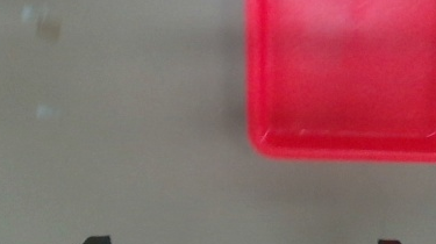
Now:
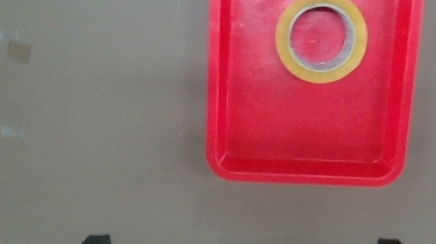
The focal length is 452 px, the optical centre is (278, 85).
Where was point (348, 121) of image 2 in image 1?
[401, 92]
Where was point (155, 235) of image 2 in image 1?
[198, 214]
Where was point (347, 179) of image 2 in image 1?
[400, 155]
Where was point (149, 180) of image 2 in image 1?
[189, 159]
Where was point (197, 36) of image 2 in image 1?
[232, 5]
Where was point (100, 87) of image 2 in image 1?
[133, 64]
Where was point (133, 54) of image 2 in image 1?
[165, 27]
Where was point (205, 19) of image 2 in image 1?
out of view
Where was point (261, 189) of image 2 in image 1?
[307, 167]
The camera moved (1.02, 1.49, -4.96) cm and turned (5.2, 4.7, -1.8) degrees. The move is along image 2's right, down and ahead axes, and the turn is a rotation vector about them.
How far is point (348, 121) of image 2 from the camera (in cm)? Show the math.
Same point in image 1: (401, 92)
Lens distortion: small
With the camera's turn undone = (401, 92) rotated by (-5.2, -4.7, 1.8) degrees = (362, 136)
Shift in y = 136 - 121 = 15 px
Pixels from centre = 136 - 85 = 51 px
Depth = (focal length * move down - pixels from centre * move ahead) / shift = (452 * 1.49 - 51 * (-4.96)) / 15 = (673.48 - (-252.96)) / 15 = 926.44 / 15 = 61.8 cm
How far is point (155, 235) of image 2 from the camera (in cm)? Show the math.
Same point in image 1: (198, 214)
Lens distortion: small
With the camera's turn undone = (198, 214) rotated by (-5.2, -4.7, 1.8) degrees = (151, 259)
Shift in y = 259 - 235 = 24 px
Pixels from centre = 259 - 85 = 174 px
Depth = (focal length * move down - pixels from centre * move ahead) / shift = (452 * 1.49 - 174 * (-4.96)) / 24 = (673.48 - (-863.04)) / 24 = 1536.52 / 24 = 64.0 cm
